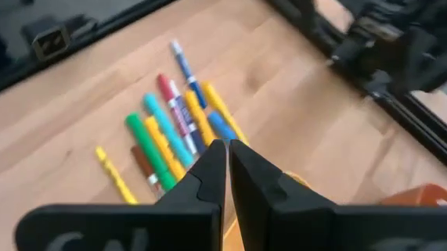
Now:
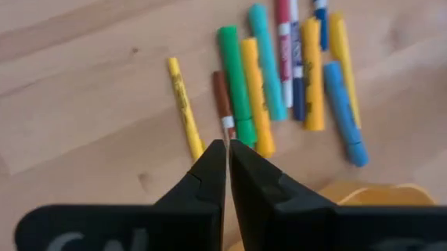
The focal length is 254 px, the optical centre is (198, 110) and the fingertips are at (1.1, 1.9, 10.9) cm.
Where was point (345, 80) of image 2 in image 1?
[226, 120]
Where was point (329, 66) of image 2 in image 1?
[211, 115]
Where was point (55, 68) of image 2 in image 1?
[7, 187]
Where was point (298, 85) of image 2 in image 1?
[195, 136]
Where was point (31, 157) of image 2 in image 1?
out of view
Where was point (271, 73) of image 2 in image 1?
[172, 135]
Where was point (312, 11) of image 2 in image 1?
[187, 86]
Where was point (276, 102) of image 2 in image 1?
[183, 152]
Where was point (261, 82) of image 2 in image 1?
[166, 143]
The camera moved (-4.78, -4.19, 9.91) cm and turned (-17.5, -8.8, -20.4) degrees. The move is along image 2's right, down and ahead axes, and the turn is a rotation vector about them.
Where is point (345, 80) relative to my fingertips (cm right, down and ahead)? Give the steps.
In image 1: (226, 120)
Lens distortion: small
Without the rotation = (226, 120) rotated by (17.5, 8.8, 20.4) degrees = (276, 59)
Shift in x = 276 - 345 = -69 px
Pixels from centre = 276 - 198 = 78 px
Depth = (focal length × move right - pixels from centre × move ahead) / shift = (254 × (-4.78) - 78 × 9.91) / (-69) = (-1214.12 - 772.98) / (-69) = -1987.1 / (-69) = 28.8 cm
Right of the camera ≈ 16.9 cm
Down from the camera ≈ -3.5 cm
Offset = (right, down, depth) - fingertips = (16.9, -3.5, 28.8) - (1.1, 1.9, 10.9) = (15.8, -5.4, 17.9) cm
Is that point where the fingertips would close? no
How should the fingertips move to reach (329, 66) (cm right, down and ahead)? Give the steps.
In image 1: (211, 115)
Lens distortion: small
Without the rotation = (211, 115) rotated by (17.5, 8.8, 20.4) degrees = (263, 48)
Shift in x = 263 - 329 = -66 px
Pixels from centre = 263 - 198 = 65 px
Depth = (focal length × move right - pixels from centre × move ahead) / shift = (254 × (-4.78) - 65 × 9.91) / (-66) = (-1214.12 - 644.15) / (-66) = -1858.27 / (-66) = 28.2 cm
Right of the camera ≈ 14.7 cm
Down from the camera ≈ -5.0 cm
Offset = (right, down, depth) - fingertips = (14.7, -5.0, 28.2) - (1.1, 1.9, 10.9) = (13.6, -6.9, 17.3) cm
Is that point where the fingertips would close? no
